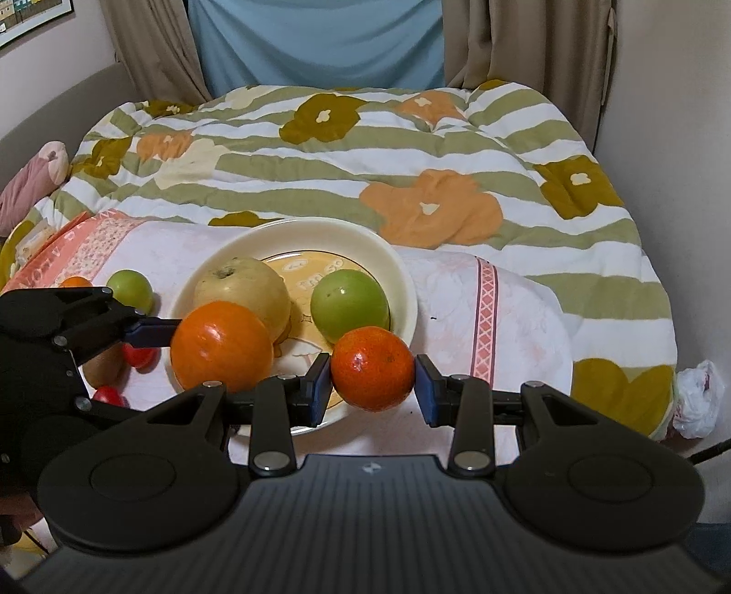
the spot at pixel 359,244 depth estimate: 29.5 cm
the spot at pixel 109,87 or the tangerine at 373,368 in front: The tangerine at 373,368
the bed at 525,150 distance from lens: 79.2 cm
